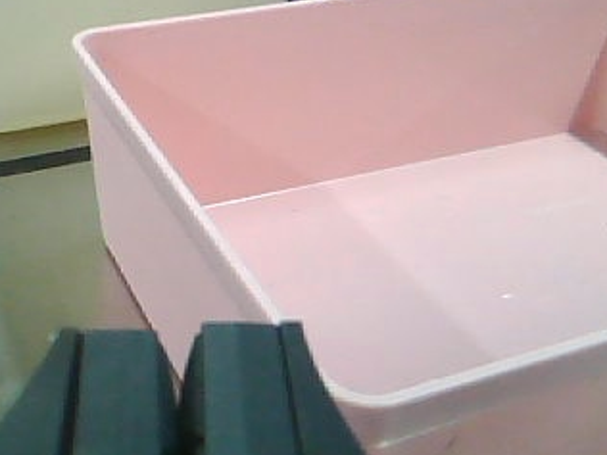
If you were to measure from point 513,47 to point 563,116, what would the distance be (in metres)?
0.064

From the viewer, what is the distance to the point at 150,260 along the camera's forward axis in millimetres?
360

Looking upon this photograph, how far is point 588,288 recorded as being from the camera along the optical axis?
1.435ft

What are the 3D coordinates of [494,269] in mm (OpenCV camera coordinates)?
(84, 18, 442)

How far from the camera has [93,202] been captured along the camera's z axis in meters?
0.466

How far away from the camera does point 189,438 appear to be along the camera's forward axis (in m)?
0.093

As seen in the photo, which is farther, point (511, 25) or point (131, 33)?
point (511, 25)

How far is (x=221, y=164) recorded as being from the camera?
454mm

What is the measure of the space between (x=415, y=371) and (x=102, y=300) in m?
0.133

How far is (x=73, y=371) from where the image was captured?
100 mm

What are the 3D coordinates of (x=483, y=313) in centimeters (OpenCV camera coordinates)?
(7.4, 3.5, 41.5)

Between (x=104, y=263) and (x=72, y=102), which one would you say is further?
(x=72, y=102)

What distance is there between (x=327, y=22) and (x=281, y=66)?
0.099 feet

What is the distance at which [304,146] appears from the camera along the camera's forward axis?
47.3cm

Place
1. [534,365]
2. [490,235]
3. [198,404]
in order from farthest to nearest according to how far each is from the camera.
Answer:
[490,235] → [534,365] → [198,404]

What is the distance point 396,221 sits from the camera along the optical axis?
466 millimetres

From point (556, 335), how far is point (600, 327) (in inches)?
0.83

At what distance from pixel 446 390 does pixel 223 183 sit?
0.788ft

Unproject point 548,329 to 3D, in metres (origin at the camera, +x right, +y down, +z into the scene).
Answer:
(0.099, 0.041, 0.411)

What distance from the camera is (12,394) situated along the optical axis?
0.357 metres

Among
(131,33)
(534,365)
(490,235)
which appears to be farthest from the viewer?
(490,235)

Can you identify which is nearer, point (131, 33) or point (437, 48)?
point (131, 33)

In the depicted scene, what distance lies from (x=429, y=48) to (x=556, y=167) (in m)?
0.098
